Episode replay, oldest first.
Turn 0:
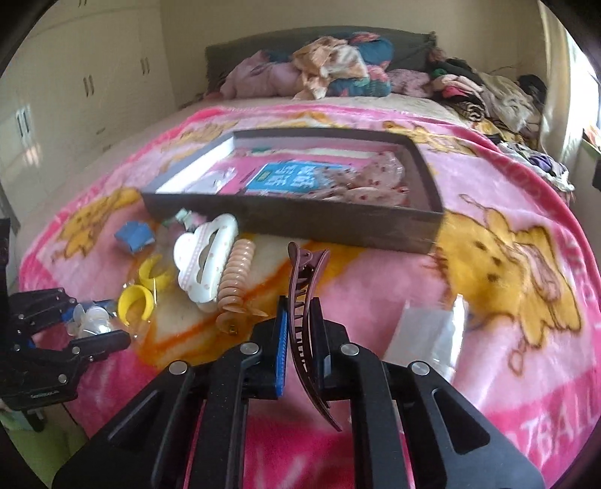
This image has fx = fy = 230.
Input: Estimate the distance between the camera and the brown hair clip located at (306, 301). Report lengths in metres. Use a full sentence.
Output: Measured from the camera, the brown hair clip located at (306, 301) is 0.110 m away.
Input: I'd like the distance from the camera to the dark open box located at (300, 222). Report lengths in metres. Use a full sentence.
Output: The camera's distance to the dark open box located at (300, 222) comes out to 0.178 m.
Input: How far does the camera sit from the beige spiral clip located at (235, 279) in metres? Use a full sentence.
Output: As far as I can tell, the beige spiral clip located at (235, 279) is 0.155 m from the camera.
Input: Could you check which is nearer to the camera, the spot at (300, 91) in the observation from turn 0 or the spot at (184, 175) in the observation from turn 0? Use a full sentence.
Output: From the camera's viewpoint, the closer of the spot at (300, 91) in the observation from turn 0 and the spot at (184, 175) in the observation from turn 0 is the spot at (184, 175) in the observation from turn 0.
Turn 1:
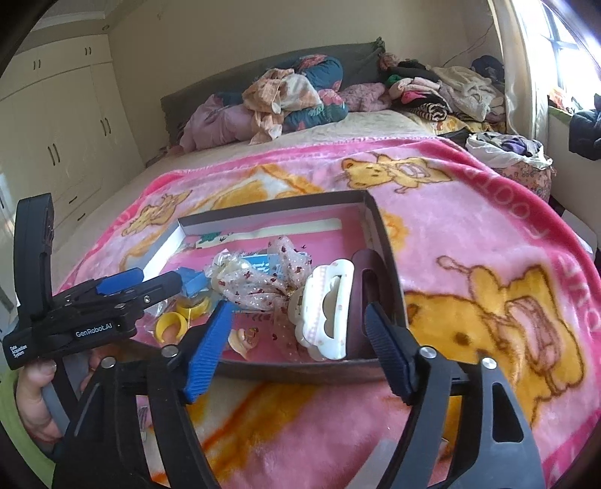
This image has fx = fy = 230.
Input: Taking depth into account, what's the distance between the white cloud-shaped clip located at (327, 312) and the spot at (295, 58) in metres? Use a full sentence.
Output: In the real scene, the white cloud-shaped clip located at (327, 312) and the spot at (295, 58) are separated by 1.535 m, point to point.
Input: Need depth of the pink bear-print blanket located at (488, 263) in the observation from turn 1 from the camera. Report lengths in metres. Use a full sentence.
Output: The distance between the lens and the pink bear-print blanket located at (488, 263) in the observation from turn 1 is 0.184 m.
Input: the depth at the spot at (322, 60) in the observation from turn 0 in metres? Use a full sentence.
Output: The spot at (322, 60) in the observation from turn 0 is at a depth of 0.880 m.
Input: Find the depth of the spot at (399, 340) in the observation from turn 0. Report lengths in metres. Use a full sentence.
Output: The picture puts the spot at (399, 340) in the observation from turn 0 at a depth of 0.117 m.
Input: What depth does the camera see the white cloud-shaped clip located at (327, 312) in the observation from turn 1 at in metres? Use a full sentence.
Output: The white cloud-shaped clip located at (327, 312) in the observation from turn 1 appears at a camera distance of 0.153 m.
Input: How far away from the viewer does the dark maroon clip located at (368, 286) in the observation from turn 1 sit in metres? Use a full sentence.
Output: The camera depth at the dark maroon clip located at (368, 286) in the observation from turn 1 is 0.179 m.
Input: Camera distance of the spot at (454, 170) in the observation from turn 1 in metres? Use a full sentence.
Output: The camera depth at the spot at (454, 170) in the observation from turn 1 is 0.346 m.
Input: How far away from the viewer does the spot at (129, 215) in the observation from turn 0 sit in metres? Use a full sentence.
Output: In camera coordinates, the spot at (129, 215) in the observation from turn 0 has a depth of 0.251 m.
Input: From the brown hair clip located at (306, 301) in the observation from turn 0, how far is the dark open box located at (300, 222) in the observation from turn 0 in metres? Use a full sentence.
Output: distance from the brown hair clip located at (306, 301) in the observation from turn 0 to the dark open box located at (300, 222) in the observation from turn 0 is roughly 0.082 m
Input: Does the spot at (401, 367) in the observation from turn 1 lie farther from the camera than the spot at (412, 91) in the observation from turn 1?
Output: No.
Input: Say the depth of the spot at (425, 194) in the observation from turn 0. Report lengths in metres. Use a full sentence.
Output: As far as I can tell, the spot at (425, 194) in the observation from turn 0 is 0.193 m from the camera.
